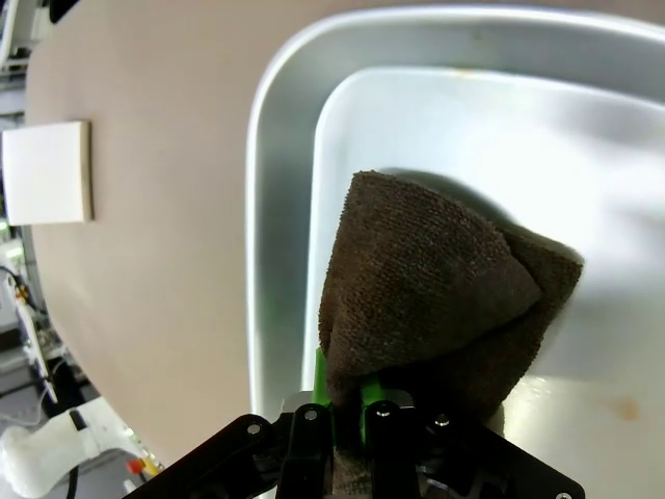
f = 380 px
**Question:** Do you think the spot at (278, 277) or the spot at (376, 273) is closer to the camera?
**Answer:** spot at (376, 273)

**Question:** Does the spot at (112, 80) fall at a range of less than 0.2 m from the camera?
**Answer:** No.

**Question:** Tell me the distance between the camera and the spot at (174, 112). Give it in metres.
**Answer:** 0.221

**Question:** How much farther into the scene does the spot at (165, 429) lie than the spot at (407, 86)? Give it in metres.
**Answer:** 0.234

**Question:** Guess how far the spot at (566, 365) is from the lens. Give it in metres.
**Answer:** 0.116

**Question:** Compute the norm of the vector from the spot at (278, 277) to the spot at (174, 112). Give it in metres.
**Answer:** 0.139

